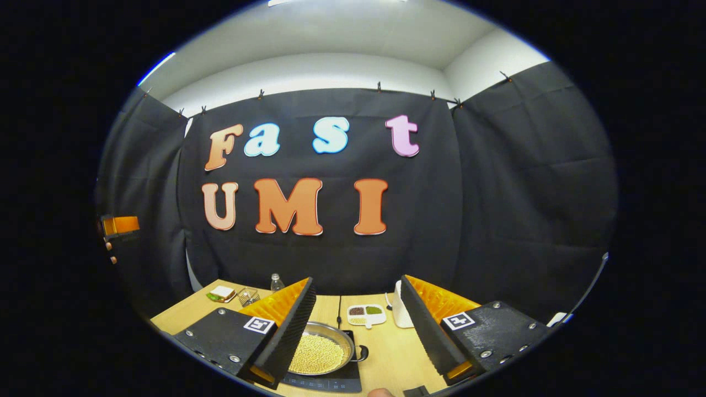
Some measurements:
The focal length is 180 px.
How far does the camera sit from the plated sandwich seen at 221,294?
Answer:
21.7 inches
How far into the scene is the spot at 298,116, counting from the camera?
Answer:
34.2 inches
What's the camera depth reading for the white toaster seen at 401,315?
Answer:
18.9 inches
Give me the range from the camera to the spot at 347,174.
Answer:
34.8 inches
